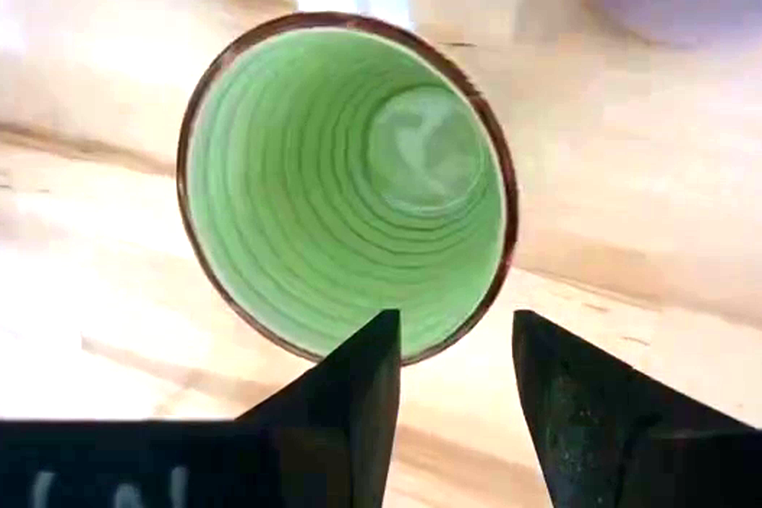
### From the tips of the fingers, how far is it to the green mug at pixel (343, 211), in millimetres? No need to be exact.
87

